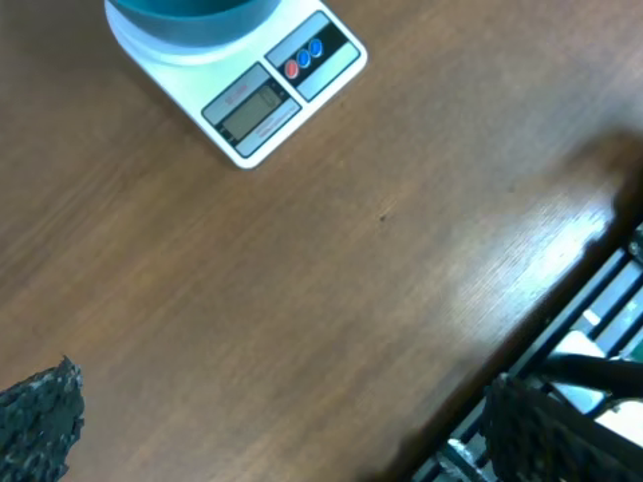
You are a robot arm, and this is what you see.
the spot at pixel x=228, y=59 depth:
14 in
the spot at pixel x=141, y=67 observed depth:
15 in
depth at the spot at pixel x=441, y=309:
15 in
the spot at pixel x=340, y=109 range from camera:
15 in
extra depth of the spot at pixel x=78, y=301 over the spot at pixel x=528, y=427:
10 in
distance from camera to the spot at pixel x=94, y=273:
14 in
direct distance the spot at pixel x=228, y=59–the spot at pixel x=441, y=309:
11 in
